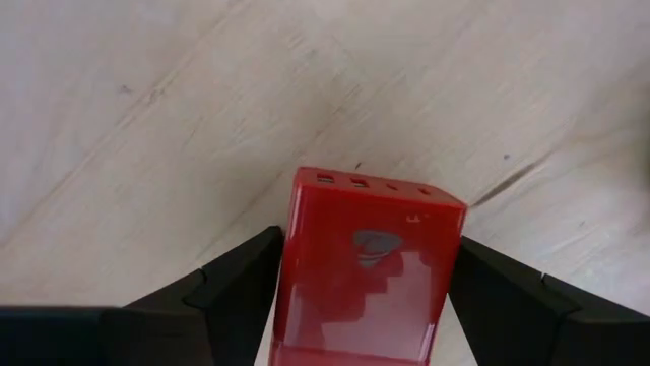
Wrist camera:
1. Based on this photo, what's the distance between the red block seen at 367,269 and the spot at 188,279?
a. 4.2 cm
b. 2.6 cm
a. 4.2 cm
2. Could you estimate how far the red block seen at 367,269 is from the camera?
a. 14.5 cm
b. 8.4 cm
b. 8.4 cm
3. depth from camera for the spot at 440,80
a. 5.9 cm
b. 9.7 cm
b. 9.7 cm
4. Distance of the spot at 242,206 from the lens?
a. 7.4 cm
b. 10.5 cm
b. 10.5 cm
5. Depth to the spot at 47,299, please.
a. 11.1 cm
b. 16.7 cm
a. 11.1 cm
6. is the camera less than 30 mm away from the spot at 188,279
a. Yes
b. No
b. No
